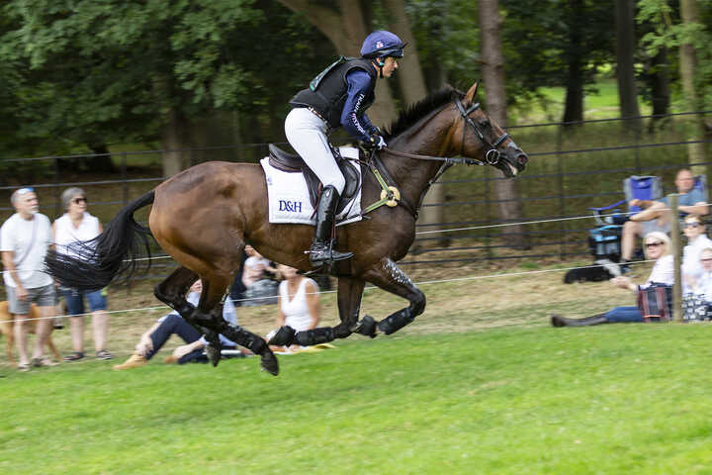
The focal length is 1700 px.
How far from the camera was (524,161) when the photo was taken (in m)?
14.8

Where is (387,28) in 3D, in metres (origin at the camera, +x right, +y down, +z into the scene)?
(0.52, -3.50, 28.37)

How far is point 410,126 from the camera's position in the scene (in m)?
15.1

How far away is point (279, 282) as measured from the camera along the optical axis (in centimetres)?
2311

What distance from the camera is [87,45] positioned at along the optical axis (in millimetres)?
26687

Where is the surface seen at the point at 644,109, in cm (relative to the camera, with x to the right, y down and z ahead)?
(1005, -446, 5912)

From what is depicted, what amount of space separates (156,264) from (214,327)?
13.6 metres

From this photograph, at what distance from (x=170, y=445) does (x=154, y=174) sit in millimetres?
21125

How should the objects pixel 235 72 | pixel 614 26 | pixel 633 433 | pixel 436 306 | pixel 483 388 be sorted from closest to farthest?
pixel 633 433
pixel 483 388
pixel 436 306
pixel 235 72
pixel 614 26

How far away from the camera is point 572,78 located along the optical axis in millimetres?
44094

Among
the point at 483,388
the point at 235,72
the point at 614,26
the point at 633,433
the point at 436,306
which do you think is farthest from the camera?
the point at 614,26

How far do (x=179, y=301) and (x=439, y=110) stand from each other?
112 inches

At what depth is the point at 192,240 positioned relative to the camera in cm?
1384

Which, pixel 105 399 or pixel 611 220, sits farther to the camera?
pixel 611 220

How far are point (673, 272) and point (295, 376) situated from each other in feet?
13.8

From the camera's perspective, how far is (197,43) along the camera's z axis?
92.5 ft

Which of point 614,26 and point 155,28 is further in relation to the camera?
point 614,26

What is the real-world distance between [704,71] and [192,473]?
18406 millimetres

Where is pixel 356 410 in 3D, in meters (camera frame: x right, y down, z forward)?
(0.00, 1.31, 12.88)

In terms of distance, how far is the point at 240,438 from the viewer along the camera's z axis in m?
11.9

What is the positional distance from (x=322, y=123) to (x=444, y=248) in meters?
13.5

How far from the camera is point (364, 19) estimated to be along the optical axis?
29156mm
